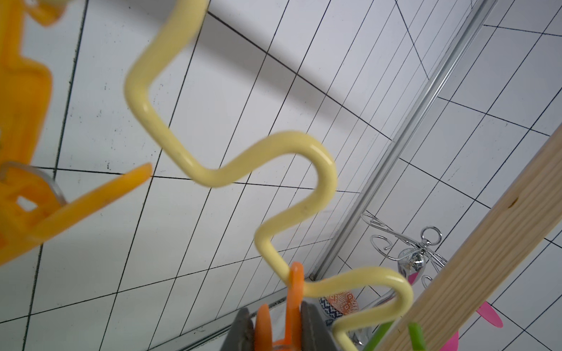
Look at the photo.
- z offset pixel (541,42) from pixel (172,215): 0.219 metres
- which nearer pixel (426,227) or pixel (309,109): Pixel (309,109)
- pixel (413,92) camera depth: 0.579 metres
